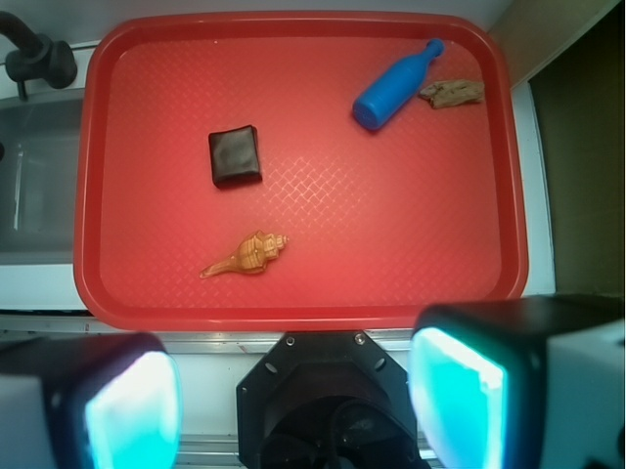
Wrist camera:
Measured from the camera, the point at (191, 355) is 11.0 in away.
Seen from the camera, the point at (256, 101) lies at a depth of 11.8 in.
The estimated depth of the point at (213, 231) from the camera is 11.3 in.
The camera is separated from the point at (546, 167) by 12.1 in.
